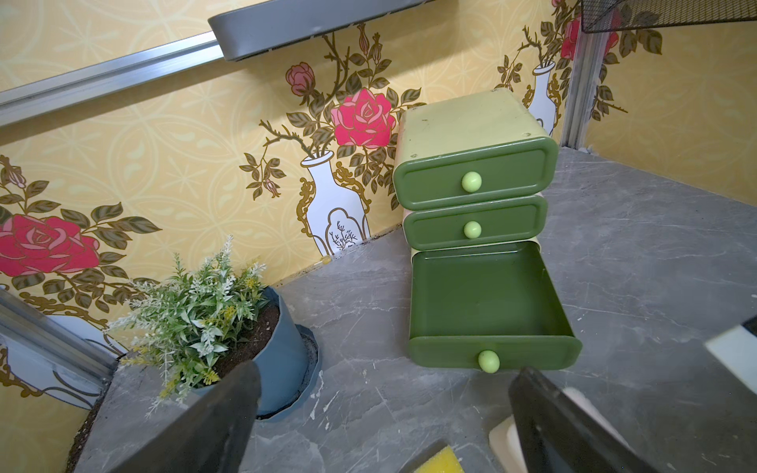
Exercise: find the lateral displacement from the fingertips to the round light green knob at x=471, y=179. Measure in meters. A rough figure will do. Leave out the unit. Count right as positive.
0.11

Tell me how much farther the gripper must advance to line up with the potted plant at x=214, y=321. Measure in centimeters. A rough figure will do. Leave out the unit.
15

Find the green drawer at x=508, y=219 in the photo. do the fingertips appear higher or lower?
lower

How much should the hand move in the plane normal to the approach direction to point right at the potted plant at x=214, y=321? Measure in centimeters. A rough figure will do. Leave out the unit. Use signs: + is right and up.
(-18, -12)

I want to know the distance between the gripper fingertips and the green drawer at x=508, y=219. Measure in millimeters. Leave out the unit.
317

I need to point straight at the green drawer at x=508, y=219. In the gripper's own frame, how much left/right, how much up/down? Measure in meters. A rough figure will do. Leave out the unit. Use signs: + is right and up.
(0.17, -0.06)

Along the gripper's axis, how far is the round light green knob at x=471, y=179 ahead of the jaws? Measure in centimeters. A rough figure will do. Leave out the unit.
26

